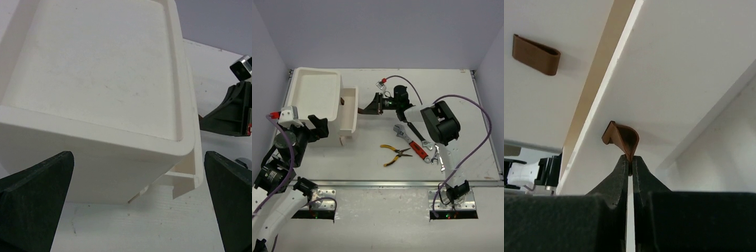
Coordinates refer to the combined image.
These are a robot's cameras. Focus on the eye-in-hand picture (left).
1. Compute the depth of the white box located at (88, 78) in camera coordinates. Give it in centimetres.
Roughly 22.7 centimetres.
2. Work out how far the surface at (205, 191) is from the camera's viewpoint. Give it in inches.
Roughly 17.8 inches.
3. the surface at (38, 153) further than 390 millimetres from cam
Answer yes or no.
No.
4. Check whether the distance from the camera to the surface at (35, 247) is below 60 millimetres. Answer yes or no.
No.
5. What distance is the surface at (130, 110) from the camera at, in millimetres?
Roughly 220 millimetres.
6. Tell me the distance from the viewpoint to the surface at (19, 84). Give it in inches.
Roughly 8.1 inches.
